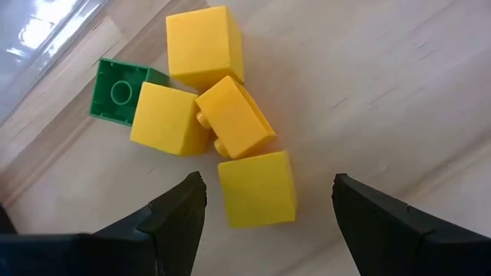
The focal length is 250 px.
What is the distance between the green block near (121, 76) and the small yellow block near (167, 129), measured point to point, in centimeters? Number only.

5

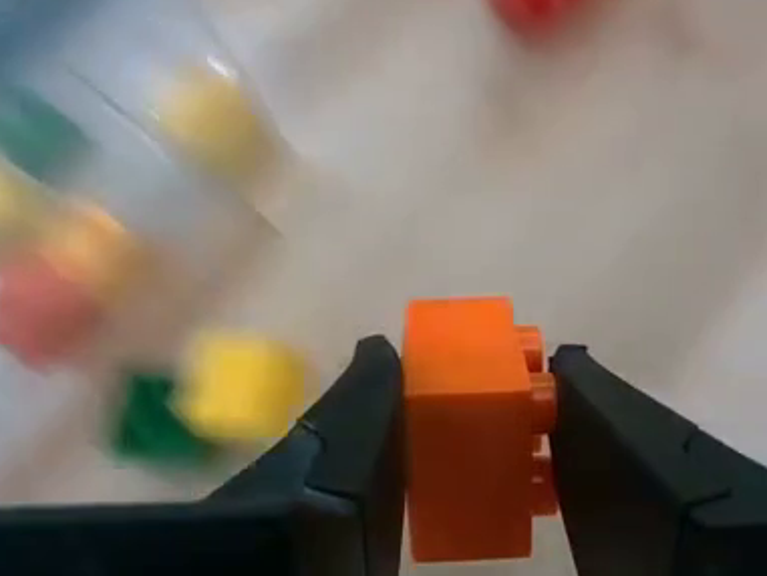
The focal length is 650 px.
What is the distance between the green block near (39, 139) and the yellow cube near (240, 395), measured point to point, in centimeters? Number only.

19

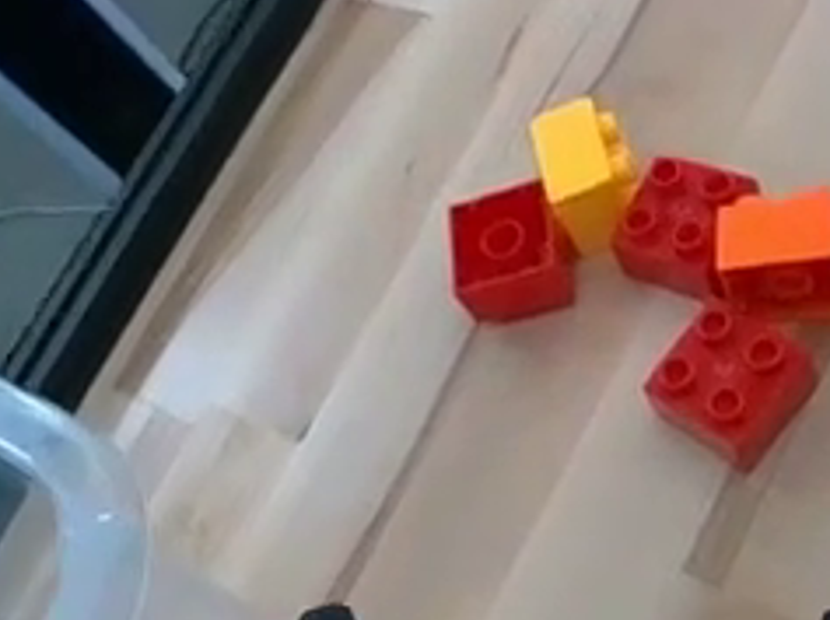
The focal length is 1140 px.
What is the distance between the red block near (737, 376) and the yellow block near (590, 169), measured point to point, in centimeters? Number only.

7

